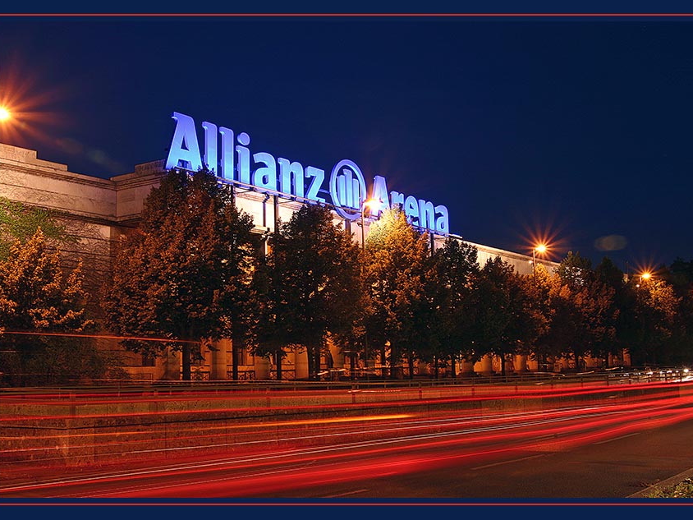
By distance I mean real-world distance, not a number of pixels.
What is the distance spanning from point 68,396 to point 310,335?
18878 millimetres

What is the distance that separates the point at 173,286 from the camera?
3484 cm

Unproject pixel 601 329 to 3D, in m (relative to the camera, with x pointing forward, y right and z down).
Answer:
(67.63, 21.25, 5.75)

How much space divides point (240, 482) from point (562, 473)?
641 centimetres

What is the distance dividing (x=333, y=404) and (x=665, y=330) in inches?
2381

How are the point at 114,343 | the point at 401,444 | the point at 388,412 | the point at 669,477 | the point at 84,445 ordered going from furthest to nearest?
the point at 114,343
the point at 388,412
the point at 401,444
the point at 84,445
the point at 669,477

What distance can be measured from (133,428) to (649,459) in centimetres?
1202

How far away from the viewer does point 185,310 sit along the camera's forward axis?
1371 inches

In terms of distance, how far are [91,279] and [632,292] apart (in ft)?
164

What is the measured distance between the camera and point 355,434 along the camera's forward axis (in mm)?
23764

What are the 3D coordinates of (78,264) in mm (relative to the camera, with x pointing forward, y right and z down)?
(37928, -12439, 229)

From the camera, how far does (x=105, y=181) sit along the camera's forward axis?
47.5m

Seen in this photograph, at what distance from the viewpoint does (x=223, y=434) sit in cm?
2116

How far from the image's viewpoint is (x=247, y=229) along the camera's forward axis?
37336mm

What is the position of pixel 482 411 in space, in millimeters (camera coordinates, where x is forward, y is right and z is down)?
(29694, 4966, 5521)

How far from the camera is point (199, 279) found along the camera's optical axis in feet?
115

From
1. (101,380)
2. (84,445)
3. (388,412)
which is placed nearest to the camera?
(84,445)

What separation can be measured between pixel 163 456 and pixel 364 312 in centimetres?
2292

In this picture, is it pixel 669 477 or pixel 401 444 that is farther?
pixel 401 444

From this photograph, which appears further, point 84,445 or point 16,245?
point 16,245

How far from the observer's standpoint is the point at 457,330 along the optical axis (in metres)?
48.7

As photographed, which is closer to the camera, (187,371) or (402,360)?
(187,371)

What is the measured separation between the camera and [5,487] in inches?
595
